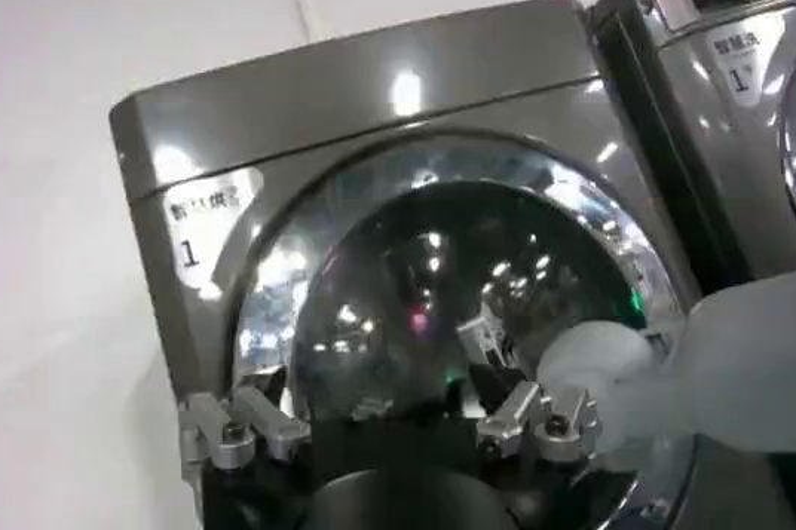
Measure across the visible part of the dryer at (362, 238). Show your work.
Real size ≈ 65.6 cm
Endpoints: (150, 289), (643, 172)
Apparent size = √((643 − 150)² + (289 − 172)²) = 507 px
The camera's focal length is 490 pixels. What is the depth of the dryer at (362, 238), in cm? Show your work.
Depth = focal length × real size / apparent size = 490 × 65.6 / 507 = 63.4 cm
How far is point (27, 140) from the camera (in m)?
1.239
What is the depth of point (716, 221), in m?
0.681
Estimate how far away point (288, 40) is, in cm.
140.6
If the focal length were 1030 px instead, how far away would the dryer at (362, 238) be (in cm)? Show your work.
Depth = focal length × real size / apparent size = 1030 × 65.6 / 507 = 133.3 cm
